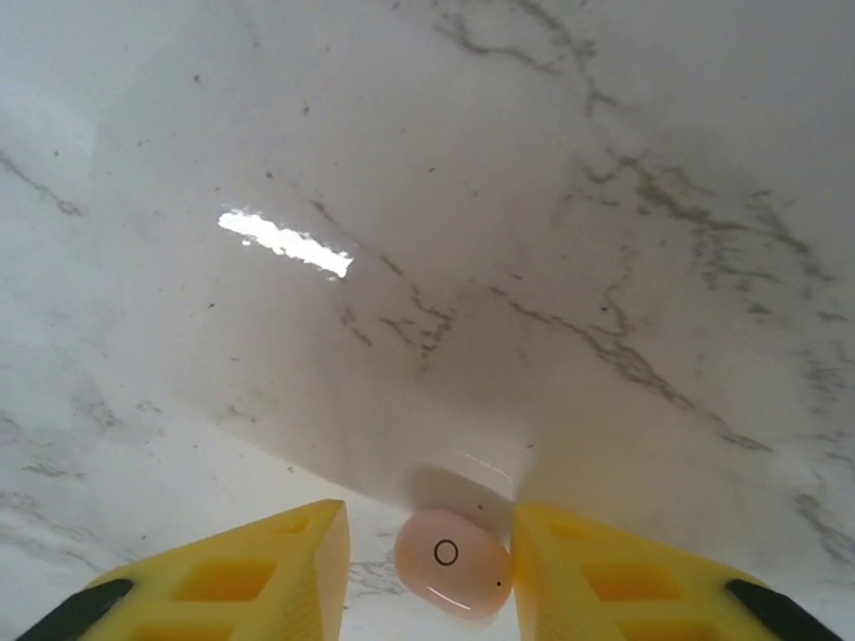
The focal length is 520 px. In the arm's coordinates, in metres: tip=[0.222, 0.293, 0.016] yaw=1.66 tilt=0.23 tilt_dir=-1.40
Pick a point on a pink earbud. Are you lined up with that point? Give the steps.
Pink earbud: pixel (453, 561)
Where the gripper would land: (435, 518)
Error right in the image ≈ 0.004 m
Error up in the image ≈ -0.003 m
Image right, in the arm's axes = (cos(yaw), sin(yaw)) = (cos(1.66), sin(1.66)) = (-0.089, 0.996)
Image up, in the arm's axes = (-sin(yaw), cos(yaw)) = (-0.996, -0.089)
Move = error right × image right + error up × image up = 0.004 × (-0.089, 0.996) + (-0.003) × (-0.996, -0.089) = (0.003, 0.004) m
Goal = tip + move = (0.222, 0.293) + (0.003, 0.004) = (0.225, 0.297) m
Length of the move = √(0.003² + 0.004²) = 0.005 m
Lined up (within 0.02 m)? 0.005 < 0.02, so yes
